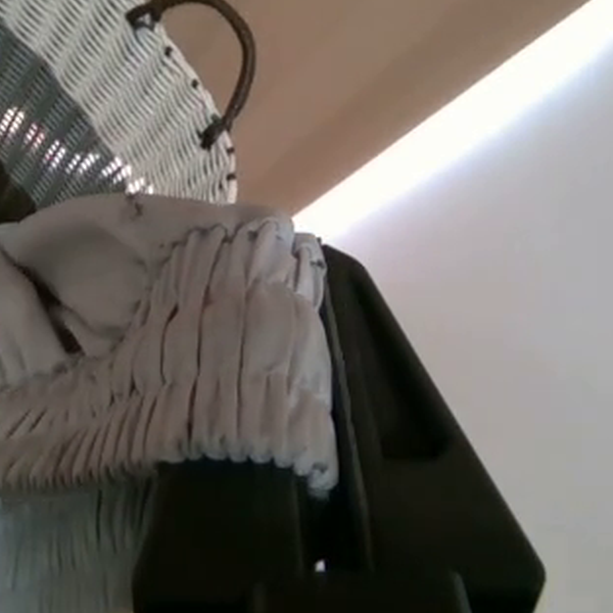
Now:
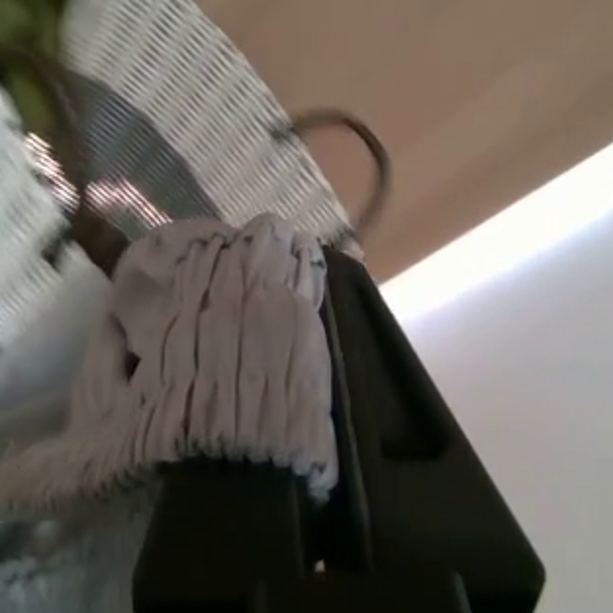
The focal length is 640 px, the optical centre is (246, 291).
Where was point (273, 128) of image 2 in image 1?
[129, 13]
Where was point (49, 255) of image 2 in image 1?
out of view
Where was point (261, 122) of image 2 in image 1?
[116, 7]
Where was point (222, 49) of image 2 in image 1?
out of view
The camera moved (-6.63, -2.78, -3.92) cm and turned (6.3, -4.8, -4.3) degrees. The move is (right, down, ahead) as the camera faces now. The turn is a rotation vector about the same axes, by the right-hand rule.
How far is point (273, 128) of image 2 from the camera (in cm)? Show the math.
Match in image 1: (129, 13)
Lens distortion: small
With the camera's turn undone = (129, 13) rotated by (-6.3, 4.8, 4.3) degrees = (205, 90)
Disparity in x = 205 - 273 = -68 px
Pixels from centre = 205 - 246 = -41 px
Depth = (focal length * move right - pixels from centre * move ahead) / disparity = (640 * (-6.63) - (-41) * (-3.92)) / (-68) = (-4243.2 - 160.72) / (-68) = -4403.92 / (-68) = 64.8 cm
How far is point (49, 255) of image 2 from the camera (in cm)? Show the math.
Match in image 1: out of view, so can't triangulate
Estimated depth ~ 43.3 cm
